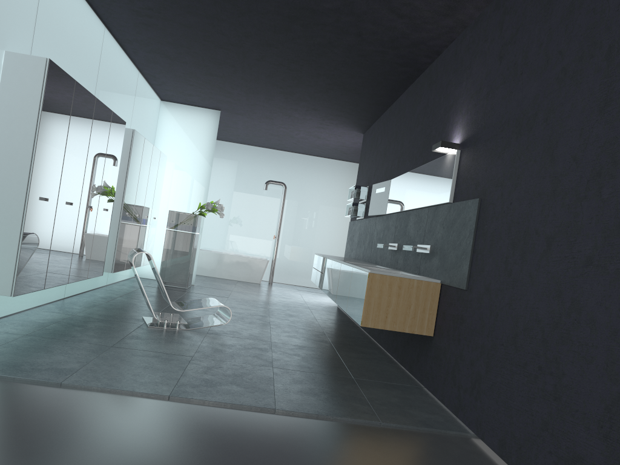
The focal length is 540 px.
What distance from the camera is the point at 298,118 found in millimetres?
11181

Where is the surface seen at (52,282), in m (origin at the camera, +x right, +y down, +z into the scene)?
(-2.78, 0.41, 5.80)

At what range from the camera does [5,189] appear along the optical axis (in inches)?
193

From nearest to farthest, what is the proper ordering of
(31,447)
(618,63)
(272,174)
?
1. (31,447)
2. (618,63)
3. (272,174)

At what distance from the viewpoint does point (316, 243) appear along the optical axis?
15.5 meters

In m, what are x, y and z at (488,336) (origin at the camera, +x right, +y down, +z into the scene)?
(1.36, 0.71, 4.09)

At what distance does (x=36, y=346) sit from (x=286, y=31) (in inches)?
178

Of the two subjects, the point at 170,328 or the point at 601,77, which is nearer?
the point at 601,77

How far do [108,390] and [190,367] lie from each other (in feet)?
3.22

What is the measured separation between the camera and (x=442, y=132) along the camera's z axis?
238 inches

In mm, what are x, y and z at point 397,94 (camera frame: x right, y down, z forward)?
(1377, -2362, 8452)

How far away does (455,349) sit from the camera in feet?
15.4

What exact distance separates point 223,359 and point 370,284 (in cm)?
161

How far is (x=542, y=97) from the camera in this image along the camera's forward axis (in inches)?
150

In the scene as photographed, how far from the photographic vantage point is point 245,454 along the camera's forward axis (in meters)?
3.12

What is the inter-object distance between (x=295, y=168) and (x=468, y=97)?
1032 cm

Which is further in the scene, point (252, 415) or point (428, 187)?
point (428, 187)

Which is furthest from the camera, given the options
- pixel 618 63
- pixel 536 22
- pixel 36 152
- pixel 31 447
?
pixel 36 152

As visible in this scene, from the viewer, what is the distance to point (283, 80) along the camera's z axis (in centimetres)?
867

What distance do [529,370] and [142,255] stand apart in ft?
26.2

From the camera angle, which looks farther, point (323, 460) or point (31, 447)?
point (323, 460)

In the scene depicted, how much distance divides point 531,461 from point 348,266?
11.5ft

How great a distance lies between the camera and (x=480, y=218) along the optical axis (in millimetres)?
4593
